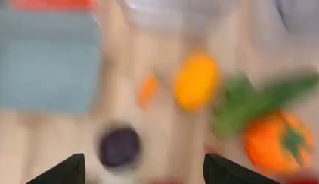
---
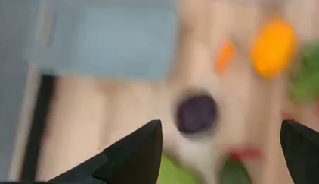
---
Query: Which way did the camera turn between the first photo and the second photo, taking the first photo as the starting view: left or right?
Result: left
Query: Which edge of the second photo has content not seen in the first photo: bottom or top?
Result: bottom
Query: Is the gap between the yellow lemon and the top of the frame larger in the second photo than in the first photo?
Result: no
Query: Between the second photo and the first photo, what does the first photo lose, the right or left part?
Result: left
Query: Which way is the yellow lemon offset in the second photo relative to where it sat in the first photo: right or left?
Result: right
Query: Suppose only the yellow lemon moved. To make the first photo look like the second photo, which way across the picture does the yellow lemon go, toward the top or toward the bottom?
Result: toward the top
